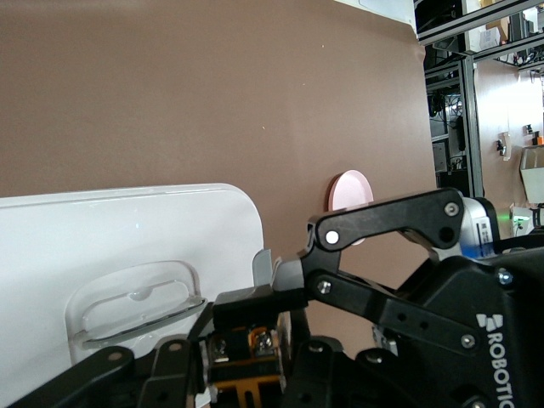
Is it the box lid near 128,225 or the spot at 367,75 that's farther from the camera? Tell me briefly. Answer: Looks like the spot at 367,75.
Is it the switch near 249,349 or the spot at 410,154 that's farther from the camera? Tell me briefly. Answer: Looks like the spot at 410,154.
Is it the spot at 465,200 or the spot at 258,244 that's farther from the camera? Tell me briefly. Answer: Looks like the spot at 258,244.
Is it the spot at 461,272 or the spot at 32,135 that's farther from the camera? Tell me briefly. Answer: Looks like the spot at 32,135.
